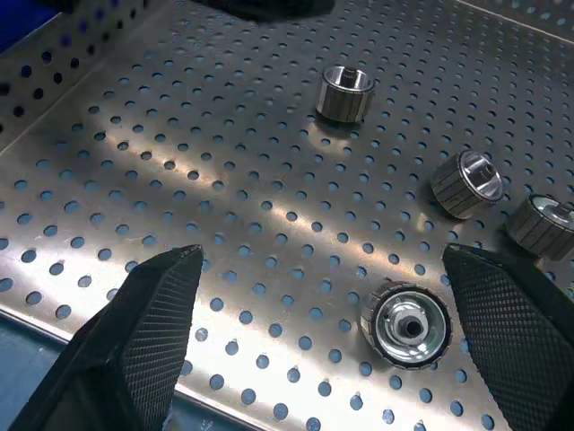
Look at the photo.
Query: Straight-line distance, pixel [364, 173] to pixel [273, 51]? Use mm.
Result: 128
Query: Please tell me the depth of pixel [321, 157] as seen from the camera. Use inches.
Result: 9.3
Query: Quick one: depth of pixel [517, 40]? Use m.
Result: 0.354
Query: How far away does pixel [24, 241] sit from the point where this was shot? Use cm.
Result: 17.5
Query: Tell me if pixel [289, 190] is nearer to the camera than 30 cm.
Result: Yes.
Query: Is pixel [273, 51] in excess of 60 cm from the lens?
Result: No.
